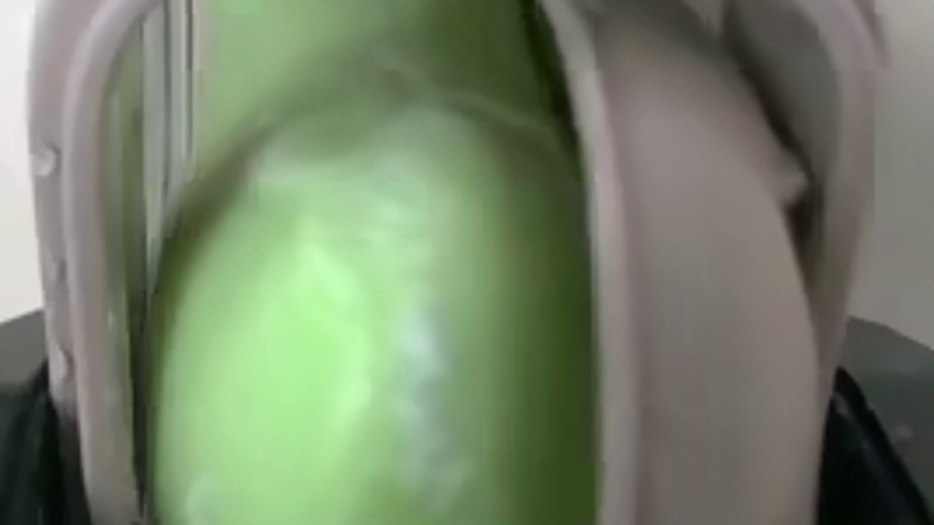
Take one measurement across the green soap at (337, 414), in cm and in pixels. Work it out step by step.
Actual span: about 2.1 cm
Endpoints: (152, 414), (589, 414)
Span in pixels = 589 - 152 = 437 px
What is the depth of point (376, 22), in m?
0.07
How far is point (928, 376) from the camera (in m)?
0.07
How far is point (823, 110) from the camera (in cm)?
7.6
